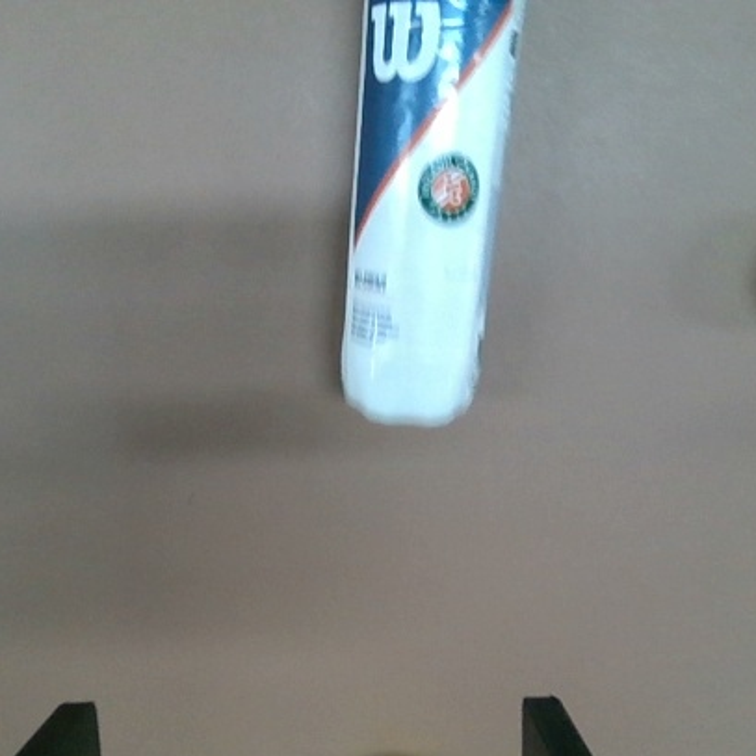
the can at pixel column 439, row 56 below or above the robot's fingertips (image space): above
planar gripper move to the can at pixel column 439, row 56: 5cm right and 21cm up
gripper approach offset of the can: 17cm
